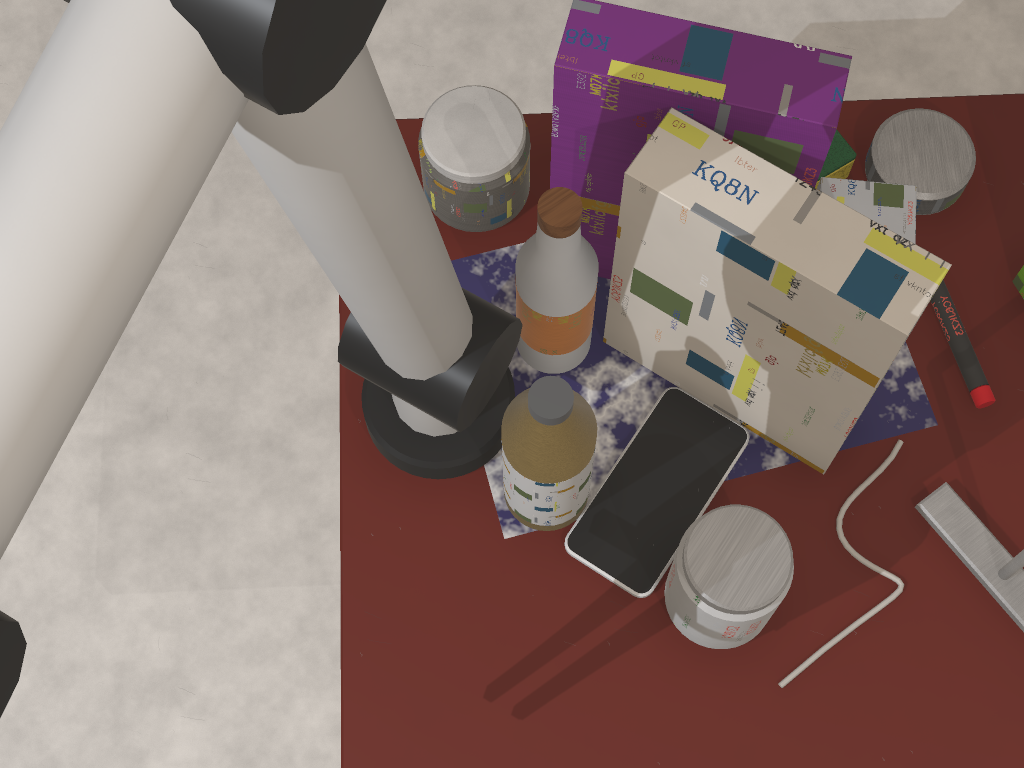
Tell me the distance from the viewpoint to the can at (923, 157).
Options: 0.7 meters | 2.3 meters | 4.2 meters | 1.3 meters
1.3 meters
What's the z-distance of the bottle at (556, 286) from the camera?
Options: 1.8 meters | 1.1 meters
1.1 meters
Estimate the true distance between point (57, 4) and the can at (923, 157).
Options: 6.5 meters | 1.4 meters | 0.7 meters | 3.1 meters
1.4 meters
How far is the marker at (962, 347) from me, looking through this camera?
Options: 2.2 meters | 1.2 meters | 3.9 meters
1.2 meters
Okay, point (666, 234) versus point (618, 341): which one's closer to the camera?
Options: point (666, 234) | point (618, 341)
point (666, 234)
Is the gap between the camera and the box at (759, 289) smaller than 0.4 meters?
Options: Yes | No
No
